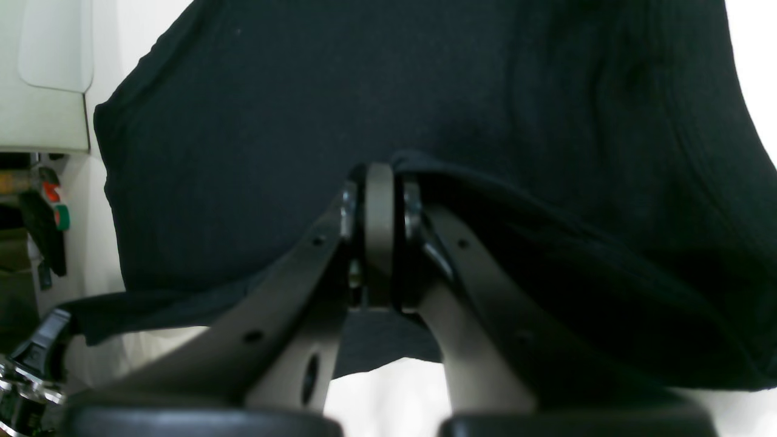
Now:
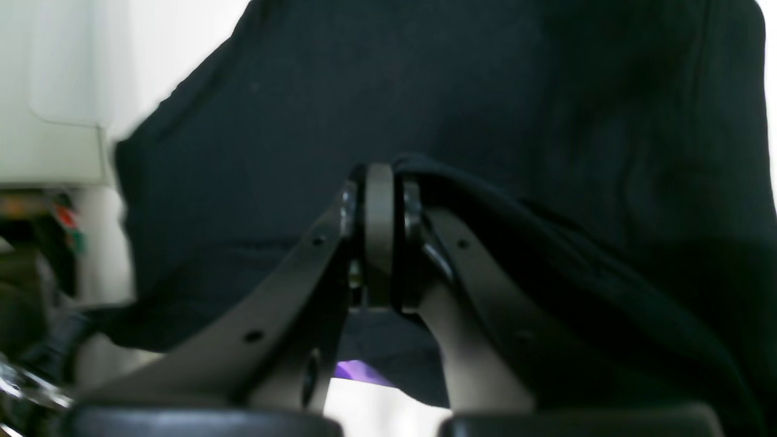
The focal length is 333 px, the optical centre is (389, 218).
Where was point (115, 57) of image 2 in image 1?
[99, 20]
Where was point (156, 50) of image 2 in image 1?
[140, 7]
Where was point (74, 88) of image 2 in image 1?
[58, 52]
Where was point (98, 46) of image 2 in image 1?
[81, 10]
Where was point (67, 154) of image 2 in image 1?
[51, 119]
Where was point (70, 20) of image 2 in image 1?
out of view
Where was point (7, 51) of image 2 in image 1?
out of view
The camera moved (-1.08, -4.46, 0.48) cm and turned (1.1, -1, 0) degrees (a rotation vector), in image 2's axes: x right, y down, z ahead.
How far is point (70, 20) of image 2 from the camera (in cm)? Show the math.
Match in image 1: out of view, so can't triangulate
Estimated depth: about 50.7 cm
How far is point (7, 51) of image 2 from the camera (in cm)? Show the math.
Match in image 1: out of view, so can't triangulate
Estimated depth: about 46.6 cm
